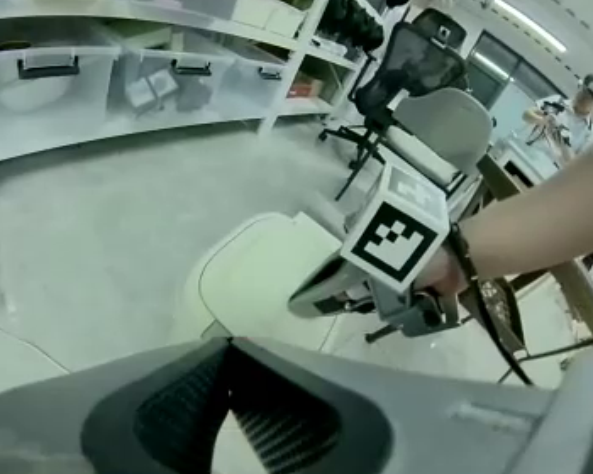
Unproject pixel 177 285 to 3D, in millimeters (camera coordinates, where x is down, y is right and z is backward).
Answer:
(149, -339, -687)

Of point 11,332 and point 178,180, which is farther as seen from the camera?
point 178,180

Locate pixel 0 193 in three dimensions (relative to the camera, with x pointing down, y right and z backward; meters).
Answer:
(-0.119, -0.950, -0.471)

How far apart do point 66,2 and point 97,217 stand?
0.640 meters

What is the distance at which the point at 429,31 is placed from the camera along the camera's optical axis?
1203mm

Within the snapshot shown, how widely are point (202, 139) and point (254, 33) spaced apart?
1.939ft

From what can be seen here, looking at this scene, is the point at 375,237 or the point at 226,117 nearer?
the point at 375,237

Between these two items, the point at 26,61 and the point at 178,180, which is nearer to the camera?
the point at 26,61

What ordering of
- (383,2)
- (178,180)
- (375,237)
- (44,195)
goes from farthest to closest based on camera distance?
(383,2) > (178,180) > (44,195) > (375,237)

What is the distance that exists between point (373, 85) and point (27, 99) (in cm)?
181.8

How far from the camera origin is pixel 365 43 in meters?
1.577

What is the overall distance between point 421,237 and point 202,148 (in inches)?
46.92

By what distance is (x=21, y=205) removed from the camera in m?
0.506

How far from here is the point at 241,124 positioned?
1.517m

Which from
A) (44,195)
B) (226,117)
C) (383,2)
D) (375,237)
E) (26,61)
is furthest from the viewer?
(383,2)

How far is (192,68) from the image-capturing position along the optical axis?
72.0 centimetres

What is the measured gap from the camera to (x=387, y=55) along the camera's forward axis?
1.406 meters

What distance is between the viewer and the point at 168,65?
660 millimetres

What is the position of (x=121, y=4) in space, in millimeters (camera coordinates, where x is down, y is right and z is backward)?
(-637, -427, -411)

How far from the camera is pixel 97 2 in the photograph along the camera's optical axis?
35.0 centimetres

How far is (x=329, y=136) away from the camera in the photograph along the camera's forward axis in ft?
6.861

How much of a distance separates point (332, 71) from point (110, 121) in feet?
6.246

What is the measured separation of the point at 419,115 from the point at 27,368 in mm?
1569
